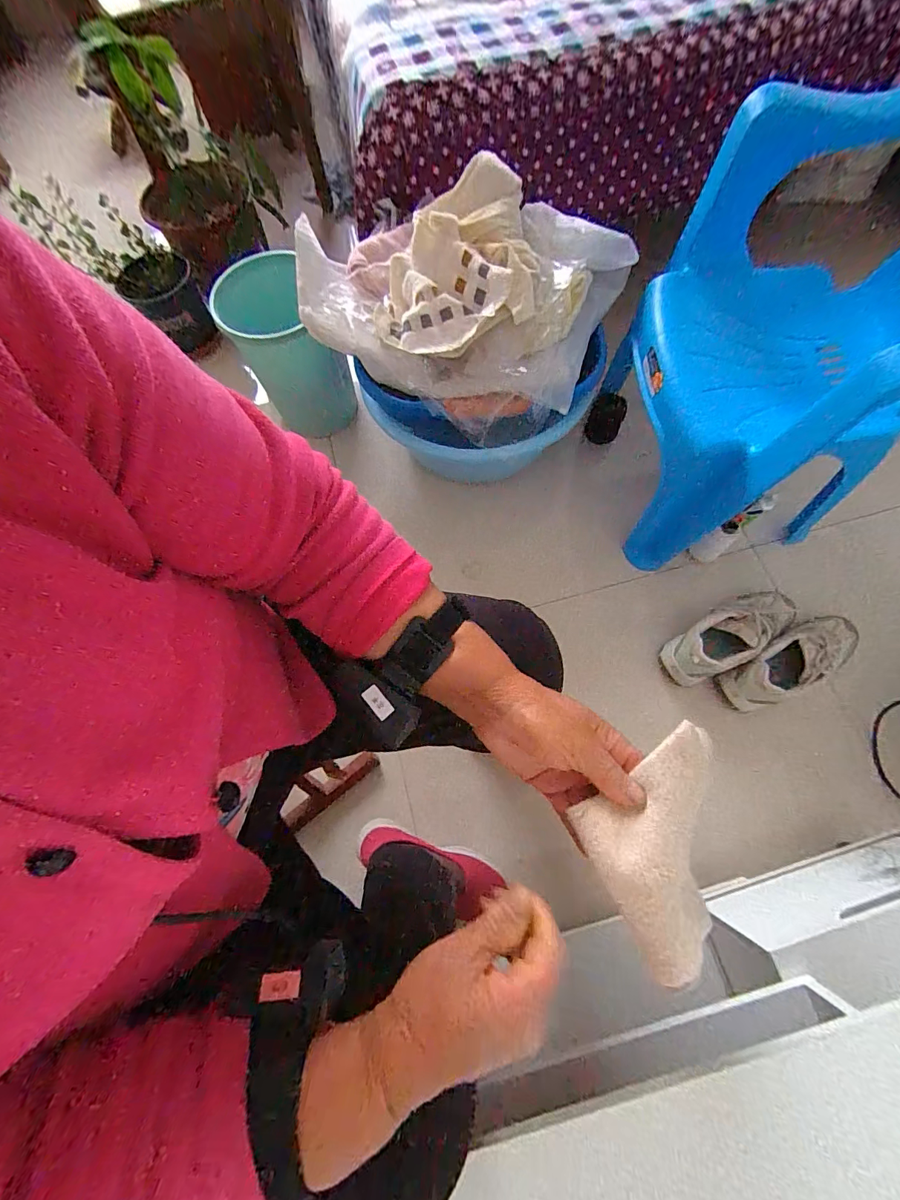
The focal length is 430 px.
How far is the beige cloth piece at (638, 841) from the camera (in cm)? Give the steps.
Edges: (681, 722), (679, 991)
Real size ≈ 16.9 cm
Apparent size = √((681 - 679)² + (991 - 722)²) = 269 px
Depth = focal length · real size / apparent size = 430 · 16.9 / 269 = 27.0 cm
